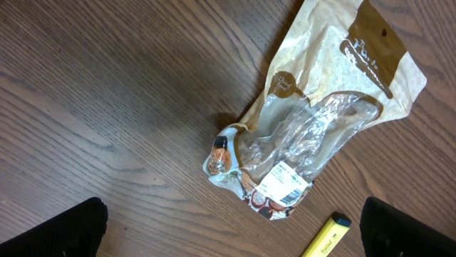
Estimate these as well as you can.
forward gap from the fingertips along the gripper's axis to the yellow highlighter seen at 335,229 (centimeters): 13
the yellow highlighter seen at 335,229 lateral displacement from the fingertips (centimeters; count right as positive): +13
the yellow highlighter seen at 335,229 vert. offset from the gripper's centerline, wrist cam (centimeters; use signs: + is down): +16
